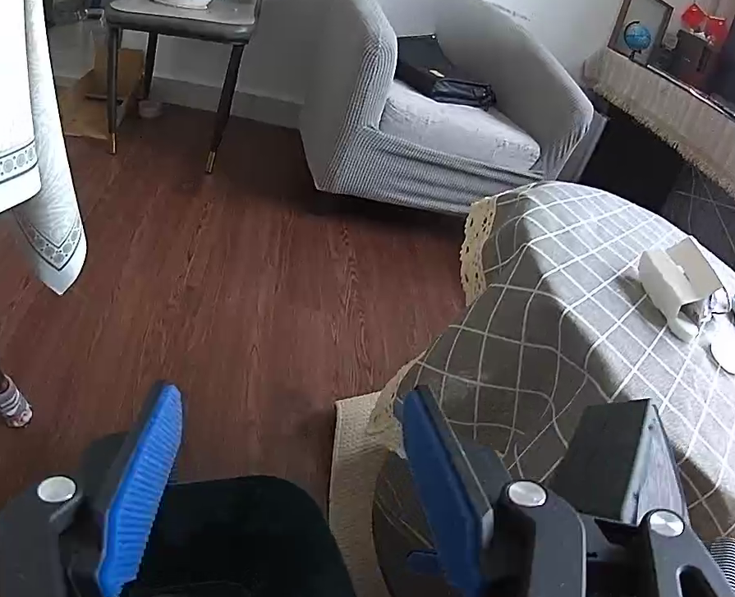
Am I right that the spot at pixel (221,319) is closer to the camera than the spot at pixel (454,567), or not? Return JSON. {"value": false}
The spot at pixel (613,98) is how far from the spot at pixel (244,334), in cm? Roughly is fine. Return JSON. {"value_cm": 153}
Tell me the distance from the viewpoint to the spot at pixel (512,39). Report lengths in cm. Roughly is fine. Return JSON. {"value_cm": 139}
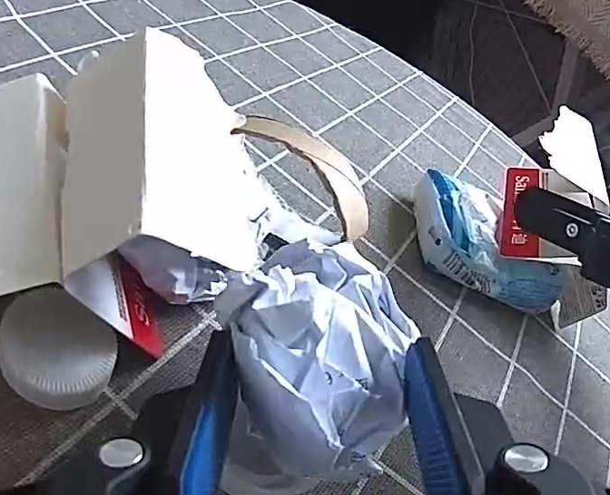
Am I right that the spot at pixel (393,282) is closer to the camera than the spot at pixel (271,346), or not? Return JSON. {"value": false}
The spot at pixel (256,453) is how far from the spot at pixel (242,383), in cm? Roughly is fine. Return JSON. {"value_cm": 2}
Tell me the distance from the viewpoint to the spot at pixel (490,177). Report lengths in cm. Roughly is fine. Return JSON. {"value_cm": 32}
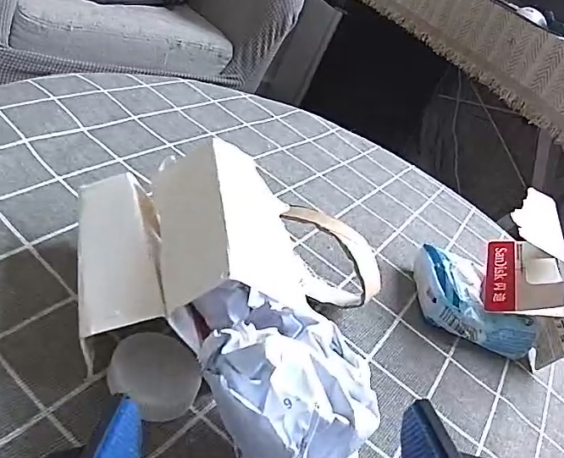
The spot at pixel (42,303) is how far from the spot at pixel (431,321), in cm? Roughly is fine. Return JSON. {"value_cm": 19}
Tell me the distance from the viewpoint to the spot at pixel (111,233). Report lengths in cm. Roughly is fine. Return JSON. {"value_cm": 17}
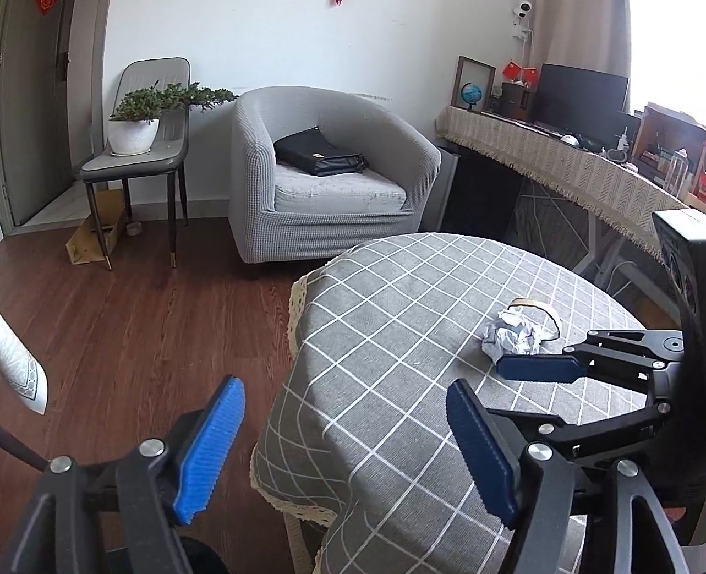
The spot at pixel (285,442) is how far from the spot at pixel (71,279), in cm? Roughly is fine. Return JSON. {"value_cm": 135}
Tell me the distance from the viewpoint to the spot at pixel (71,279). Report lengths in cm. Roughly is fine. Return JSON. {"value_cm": 102}
